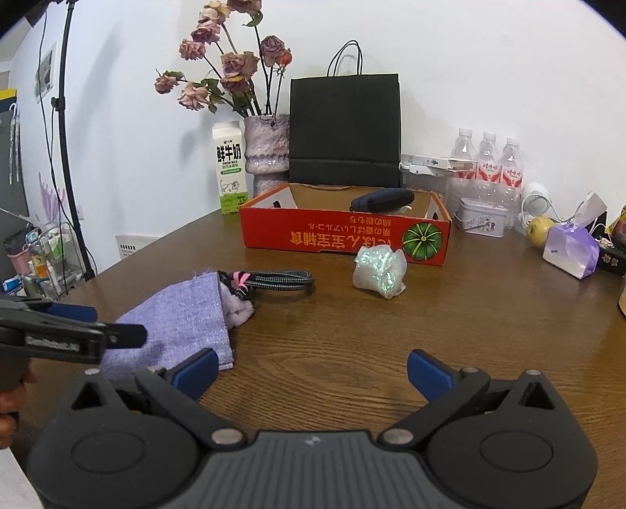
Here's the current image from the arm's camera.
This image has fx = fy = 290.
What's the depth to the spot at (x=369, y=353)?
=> approximately 9.9 in
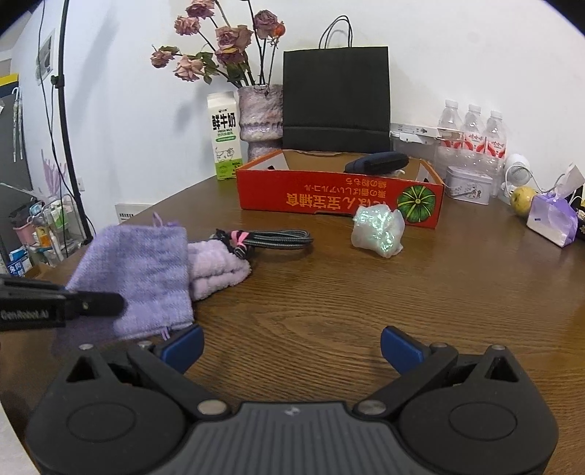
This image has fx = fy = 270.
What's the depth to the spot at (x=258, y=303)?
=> approximately 9.7 in
